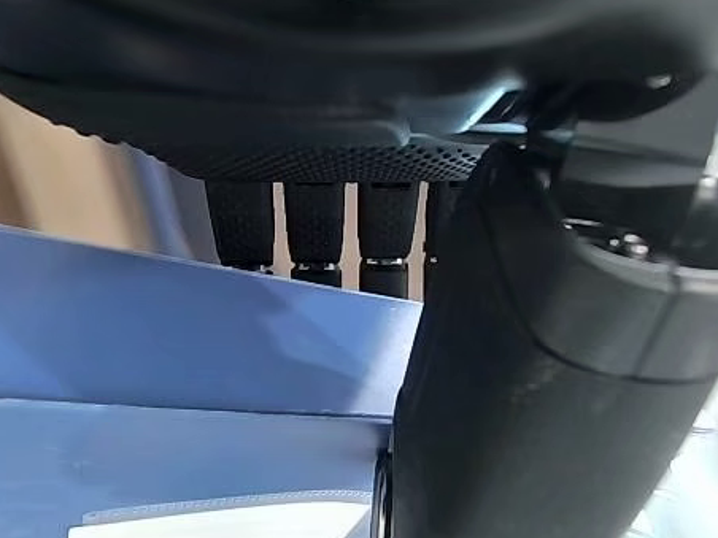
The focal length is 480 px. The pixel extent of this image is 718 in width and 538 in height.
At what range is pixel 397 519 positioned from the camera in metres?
0.086

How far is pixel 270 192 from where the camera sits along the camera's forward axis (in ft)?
0.435

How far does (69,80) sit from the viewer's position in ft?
0.184

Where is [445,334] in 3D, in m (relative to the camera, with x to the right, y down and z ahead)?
(0.012, 0.009, 0.067)

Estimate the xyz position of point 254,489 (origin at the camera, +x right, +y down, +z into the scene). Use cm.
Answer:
(-2.2, 4.6, 10.2)

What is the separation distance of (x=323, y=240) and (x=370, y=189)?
0.022 m

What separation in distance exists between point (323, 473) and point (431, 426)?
4.0cm

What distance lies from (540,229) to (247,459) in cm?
7.2

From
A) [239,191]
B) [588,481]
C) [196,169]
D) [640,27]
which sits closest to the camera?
[640,27]

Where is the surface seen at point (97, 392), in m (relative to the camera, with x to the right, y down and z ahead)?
(-0.044, 0.021, 0.081)

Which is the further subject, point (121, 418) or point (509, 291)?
point (121, 418)

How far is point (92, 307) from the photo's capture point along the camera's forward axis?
0.281 ft

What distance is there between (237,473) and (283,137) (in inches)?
2.74

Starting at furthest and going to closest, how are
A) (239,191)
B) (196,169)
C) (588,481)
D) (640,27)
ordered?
(239,191), (196,169), (588,481), (640,27)

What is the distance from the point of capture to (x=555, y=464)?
64mm

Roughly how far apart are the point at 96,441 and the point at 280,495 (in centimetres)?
4.0

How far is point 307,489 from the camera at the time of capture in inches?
4.14

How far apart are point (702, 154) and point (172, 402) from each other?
3.34 inches

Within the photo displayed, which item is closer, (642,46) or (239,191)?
(642,46)

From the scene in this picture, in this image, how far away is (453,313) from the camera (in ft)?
0.215

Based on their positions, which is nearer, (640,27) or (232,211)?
(640,27)

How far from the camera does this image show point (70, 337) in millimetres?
82

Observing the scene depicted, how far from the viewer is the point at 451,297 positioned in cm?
6.6
